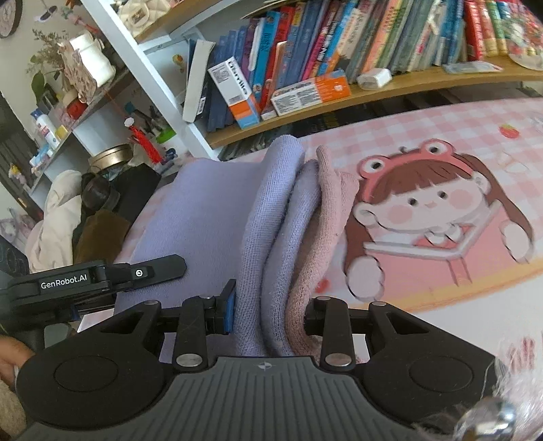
(1) Is the gap between the camera and pixel 125,322 smaller than 20 centimeters? (Y/N)
Solution: Y
(2) Tell me the distance from the camera to pixel 363,99. Roughly is fine.
Solution: It's 37 centimeters away.
(3) Which one is more distant from the lens: pixel 392,315 or pixel 380,270?
Solution: Pixel 380,270 lies farther out.
(4) Estimate how far from the lens pixel 262,115 is. Roughly is fine.
Solution: It's 46 centimeters away.
(5) For my depth test, please say which of pixel 343,348 and pixel 389,166 is the farther object.
Solution: My answer is pixel 389,166.
(6) Calculate the distance from pixel 262,115 to pixel 125,322. Roughly is fine.
Solution: Looks like 46 centimeters.
